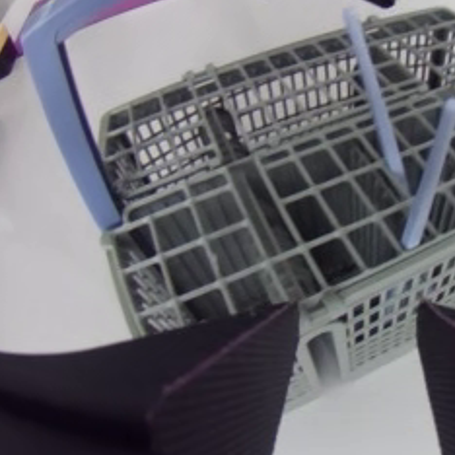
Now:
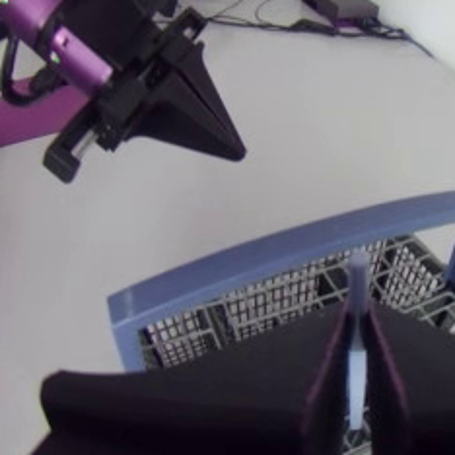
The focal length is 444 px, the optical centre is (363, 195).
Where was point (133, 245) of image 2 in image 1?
hidden
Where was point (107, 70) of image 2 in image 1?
moved
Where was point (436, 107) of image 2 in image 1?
out of view
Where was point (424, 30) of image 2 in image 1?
out of view
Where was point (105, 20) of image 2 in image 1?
moved
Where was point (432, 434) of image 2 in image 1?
on the gripper
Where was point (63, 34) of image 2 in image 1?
moved
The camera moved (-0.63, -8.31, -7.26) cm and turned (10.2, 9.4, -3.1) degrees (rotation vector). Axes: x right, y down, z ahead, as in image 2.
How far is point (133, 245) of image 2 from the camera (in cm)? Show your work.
Same point in image 1: hidden, so can't triangulate
Depth ~ 43.3 cm
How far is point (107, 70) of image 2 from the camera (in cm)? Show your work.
Same point in image 1: it moved, so can't triangulate
Depth ~ 21.5 cm
